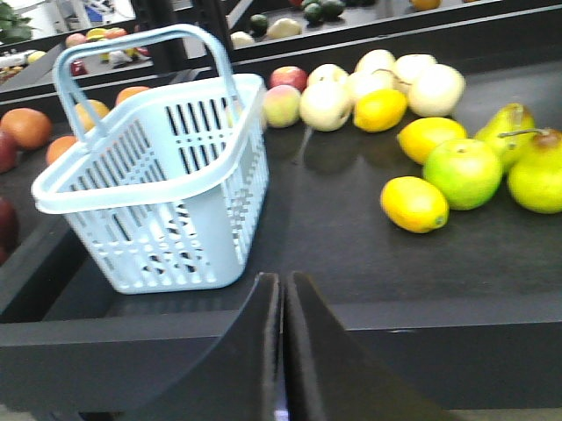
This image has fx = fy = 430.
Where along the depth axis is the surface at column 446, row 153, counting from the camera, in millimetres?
about 483 millimetres
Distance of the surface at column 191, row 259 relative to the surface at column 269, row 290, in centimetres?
about 34.5 centimetres
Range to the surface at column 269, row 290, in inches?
about 4.1 inches
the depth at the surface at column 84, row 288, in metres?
about 0.504 metres
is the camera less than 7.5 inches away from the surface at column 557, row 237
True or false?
false
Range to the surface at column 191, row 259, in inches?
about 17.1 inches
